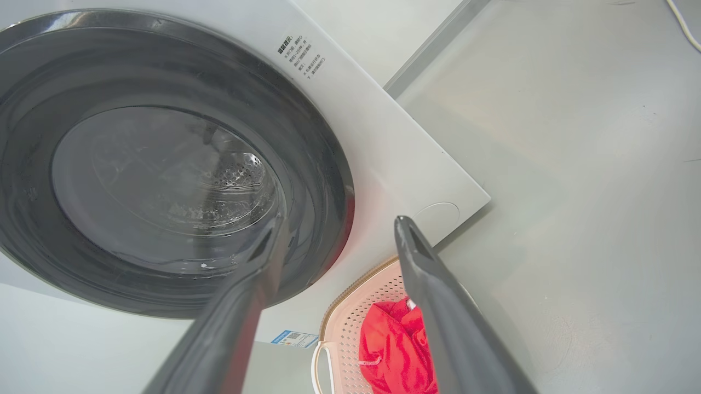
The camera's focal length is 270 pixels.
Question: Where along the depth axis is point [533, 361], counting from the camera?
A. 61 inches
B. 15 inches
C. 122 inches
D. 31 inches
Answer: B

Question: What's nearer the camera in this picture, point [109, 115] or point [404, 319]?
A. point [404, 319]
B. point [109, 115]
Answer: B

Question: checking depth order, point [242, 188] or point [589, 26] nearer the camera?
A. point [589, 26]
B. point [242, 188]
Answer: B

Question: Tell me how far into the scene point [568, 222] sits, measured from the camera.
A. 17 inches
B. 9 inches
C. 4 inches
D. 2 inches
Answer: A

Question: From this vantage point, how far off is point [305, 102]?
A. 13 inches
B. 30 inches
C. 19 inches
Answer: A

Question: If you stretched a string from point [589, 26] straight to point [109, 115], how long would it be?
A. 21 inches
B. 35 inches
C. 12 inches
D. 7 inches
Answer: B

